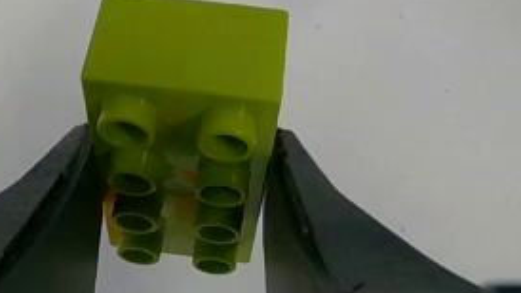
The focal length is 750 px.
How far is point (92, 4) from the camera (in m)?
0.43
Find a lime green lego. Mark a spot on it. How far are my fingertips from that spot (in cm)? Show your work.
Where the fingertips would meet: at (184, 142), depth ~ 14.9 cm
Lime green lego: at (181, 73), depth ~ 11.6 cm
Forward = object depth - fingertip depth = 11.6 - 14.9 = -3.3 cm
Right of the fingertips ~ 0.1 cm
Down from the fingertips ~ -1.5 cm
Distance = sqrt(forward**2 + right**2 + down**2) = sqrt((-3.3)**2 + 0.1**2 + (-1.5)**2) = 3.6 cm
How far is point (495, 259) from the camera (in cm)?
47.4
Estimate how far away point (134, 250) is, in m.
0.15
